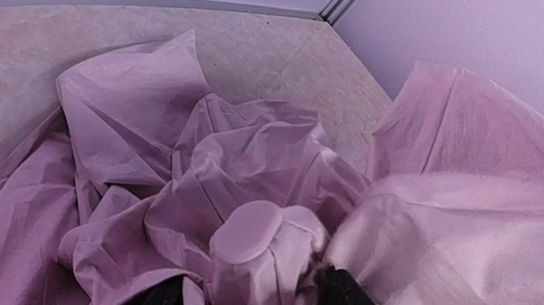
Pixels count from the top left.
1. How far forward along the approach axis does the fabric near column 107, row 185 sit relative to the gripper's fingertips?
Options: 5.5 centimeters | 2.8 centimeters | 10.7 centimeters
10.7 centimeters
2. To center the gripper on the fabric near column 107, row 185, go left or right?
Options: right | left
left
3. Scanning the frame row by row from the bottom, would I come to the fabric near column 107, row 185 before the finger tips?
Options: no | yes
no
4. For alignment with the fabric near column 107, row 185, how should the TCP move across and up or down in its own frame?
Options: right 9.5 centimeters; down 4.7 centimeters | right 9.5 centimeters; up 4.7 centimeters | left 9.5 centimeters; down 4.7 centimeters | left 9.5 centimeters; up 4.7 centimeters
left 9.5 centimeters; down 4.7 centimeters
